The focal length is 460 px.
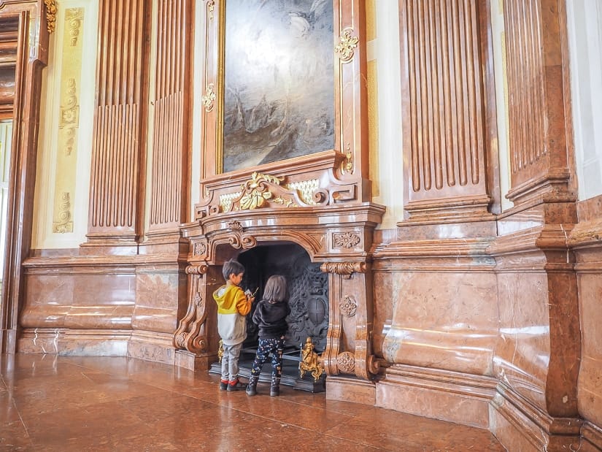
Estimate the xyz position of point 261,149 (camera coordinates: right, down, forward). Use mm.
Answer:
(-427, -831, 4996)

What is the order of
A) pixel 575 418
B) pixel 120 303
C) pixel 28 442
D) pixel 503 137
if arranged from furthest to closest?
pixel 120 303
pixel 503 137
pixel 28 442
pixel 575 418

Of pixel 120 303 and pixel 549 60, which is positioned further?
pixel 120 303

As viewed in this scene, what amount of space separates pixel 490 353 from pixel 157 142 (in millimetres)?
4707

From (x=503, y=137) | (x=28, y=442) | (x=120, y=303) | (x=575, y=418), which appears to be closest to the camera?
(x=575, y=418)

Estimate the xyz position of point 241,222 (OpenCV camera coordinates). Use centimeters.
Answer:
(-58, -4, 452)

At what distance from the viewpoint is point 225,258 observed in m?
5.18

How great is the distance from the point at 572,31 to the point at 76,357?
5.93m

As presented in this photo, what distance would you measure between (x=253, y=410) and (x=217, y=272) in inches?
83.1

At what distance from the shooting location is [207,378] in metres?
4.54

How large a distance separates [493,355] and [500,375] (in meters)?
0.17

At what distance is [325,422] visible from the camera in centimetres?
320

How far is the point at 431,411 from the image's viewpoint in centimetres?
327

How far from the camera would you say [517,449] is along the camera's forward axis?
8.44 ft

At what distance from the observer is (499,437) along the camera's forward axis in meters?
2.84

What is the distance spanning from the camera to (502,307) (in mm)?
3146

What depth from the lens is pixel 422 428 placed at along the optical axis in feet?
10.0

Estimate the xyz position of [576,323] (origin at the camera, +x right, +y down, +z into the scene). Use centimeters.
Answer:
(144, 51, 240)

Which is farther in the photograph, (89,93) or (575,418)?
(89,93)

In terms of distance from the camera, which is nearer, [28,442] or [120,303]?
[28,442]

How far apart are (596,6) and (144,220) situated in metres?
5.33

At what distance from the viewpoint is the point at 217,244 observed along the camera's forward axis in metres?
5.02

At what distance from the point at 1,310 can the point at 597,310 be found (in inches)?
267
